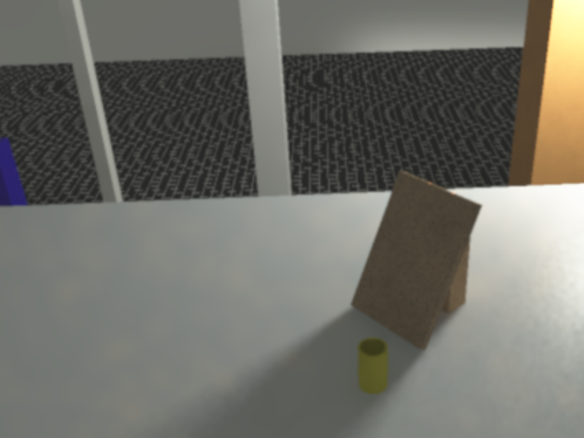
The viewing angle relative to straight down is 61°.
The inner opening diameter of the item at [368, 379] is 1.4 inches.
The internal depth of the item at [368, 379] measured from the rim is 2.6 inches.
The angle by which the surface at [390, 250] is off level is 62°.
